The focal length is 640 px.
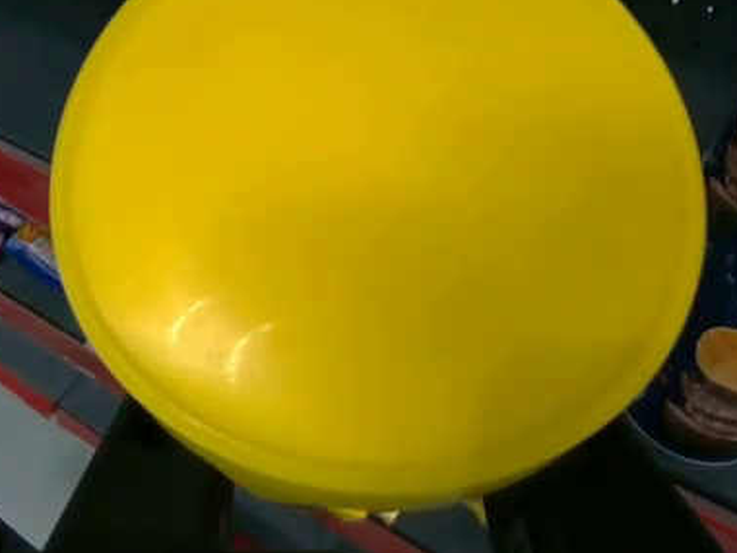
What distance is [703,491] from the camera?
0.964 feet

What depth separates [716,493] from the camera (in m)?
0.292

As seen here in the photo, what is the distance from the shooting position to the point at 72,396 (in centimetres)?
113.5

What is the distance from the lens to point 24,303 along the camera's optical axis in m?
0.797

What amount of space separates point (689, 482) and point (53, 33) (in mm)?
503

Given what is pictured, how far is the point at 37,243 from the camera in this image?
0.809 metres

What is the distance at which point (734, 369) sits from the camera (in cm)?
24.2

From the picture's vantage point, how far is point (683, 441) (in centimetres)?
28.6

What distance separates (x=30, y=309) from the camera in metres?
0.792

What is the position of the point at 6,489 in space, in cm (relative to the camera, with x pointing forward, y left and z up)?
(112.1, 67.8, -40.1)

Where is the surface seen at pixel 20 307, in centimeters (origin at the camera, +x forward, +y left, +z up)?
(79.6, 46.3, -4.1)

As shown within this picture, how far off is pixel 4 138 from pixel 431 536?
1.773 feet

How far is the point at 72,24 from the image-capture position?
1.562ft

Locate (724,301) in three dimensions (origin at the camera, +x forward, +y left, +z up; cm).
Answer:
(23.2, -11.9, -0.9)
